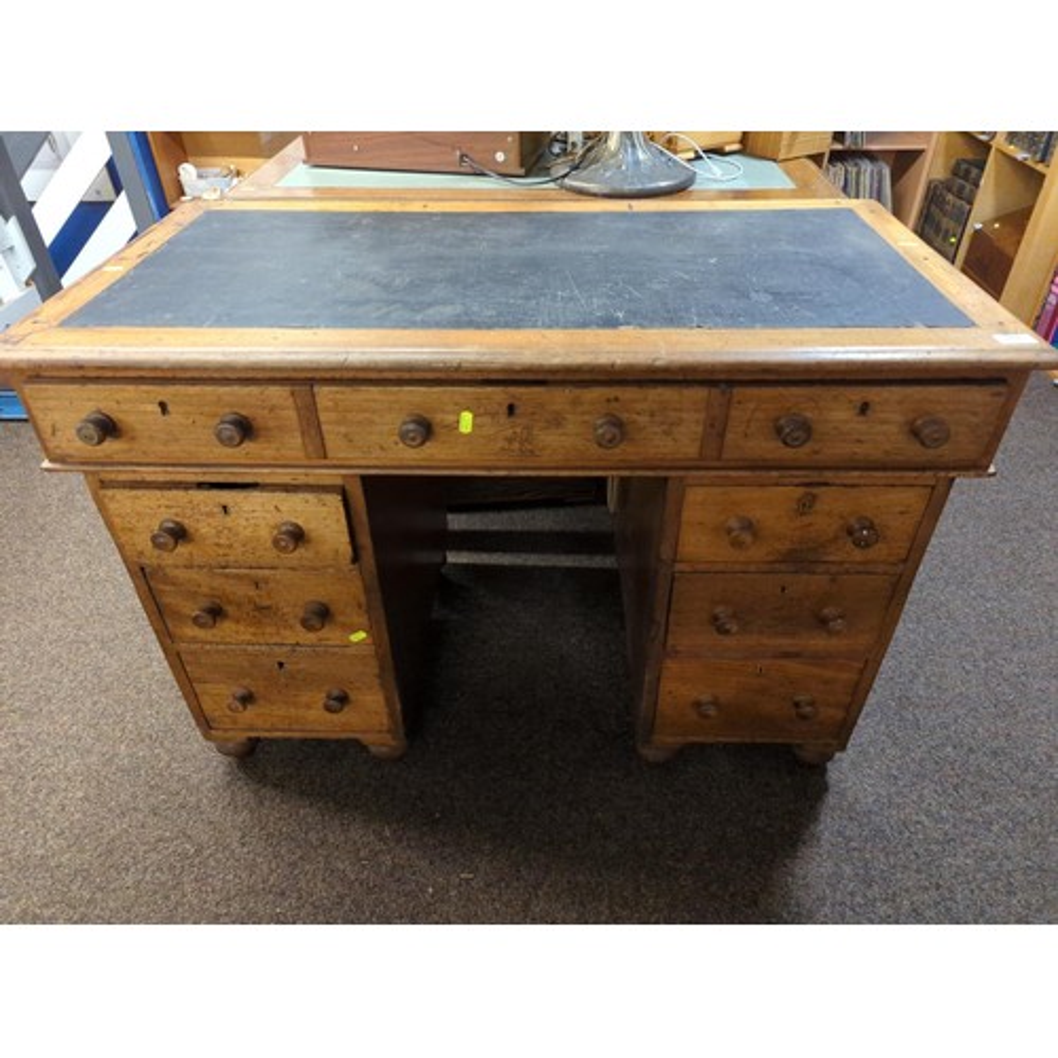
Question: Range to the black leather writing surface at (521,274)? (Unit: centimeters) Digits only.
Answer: 116.5

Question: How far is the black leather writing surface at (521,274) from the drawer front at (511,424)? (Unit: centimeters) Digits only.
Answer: 21.7

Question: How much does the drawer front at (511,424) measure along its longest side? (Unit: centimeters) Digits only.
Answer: 41.6

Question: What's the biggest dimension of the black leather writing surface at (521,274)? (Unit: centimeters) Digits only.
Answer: 106.0

